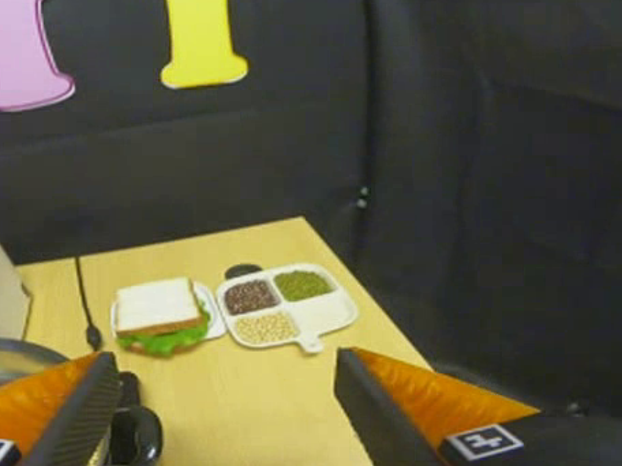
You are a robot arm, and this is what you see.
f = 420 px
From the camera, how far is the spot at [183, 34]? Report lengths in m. ~0.633 metres
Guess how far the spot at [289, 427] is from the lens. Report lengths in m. ~0.338 metres
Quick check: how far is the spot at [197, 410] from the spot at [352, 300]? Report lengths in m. ~0.226 metres
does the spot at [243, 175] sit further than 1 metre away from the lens no
